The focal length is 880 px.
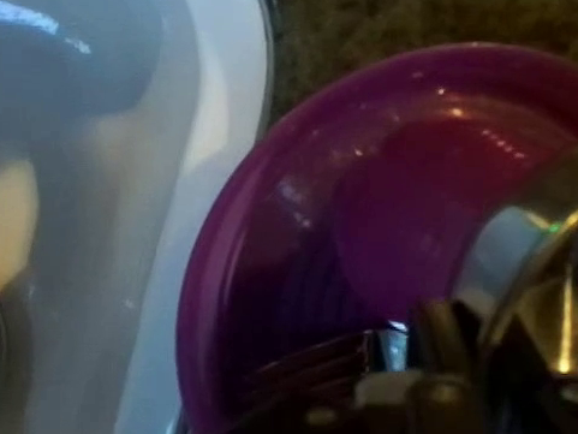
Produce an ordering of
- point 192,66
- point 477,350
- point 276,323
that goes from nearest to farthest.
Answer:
point 477,350, point 276,323, point 192,66

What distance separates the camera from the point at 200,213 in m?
0.319

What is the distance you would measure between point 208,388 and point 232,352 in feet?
0.049

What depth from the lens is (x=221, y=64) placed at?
310mm

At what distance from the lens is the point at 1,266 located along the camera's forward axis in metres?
0.499

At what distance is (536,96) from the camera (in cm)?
28.0

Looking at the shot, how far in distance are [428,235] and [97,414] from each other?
0.963 ft

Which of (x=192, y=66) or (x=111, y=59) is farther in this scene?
(x=111, y=59)

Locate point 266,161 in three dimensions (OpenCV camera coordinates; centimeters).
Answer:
(-0.7, -1.7, 27.4)

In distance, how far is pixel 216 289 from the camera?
0.283 metres

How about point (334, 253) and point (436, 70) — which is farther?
point (334, 253)

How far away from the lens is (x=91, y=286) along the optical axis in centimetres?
49.2

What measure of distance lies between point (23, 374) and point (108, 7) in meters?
0.218

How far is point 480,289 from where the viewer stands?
16.1 cm

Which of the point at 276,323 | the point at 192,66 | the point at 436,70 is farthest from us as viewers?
the point at 192,66

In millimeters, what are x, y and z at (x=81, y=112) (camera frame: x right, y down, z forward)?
(-111, -56, 478)

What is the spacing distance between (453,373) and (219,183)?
190 mm

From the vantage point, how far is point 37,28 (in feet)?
1.500

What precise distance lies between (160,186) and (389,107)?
112 millimetres

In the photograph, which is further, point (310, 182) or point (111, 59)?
point (111, 59)

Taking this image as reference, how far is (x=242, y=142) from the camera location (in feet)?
1.014

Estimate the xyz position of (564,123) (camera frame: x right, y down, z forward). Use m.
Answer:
(0.088, -0.030, 0.285)

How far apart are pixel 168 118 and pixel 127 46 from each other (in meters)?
0.094
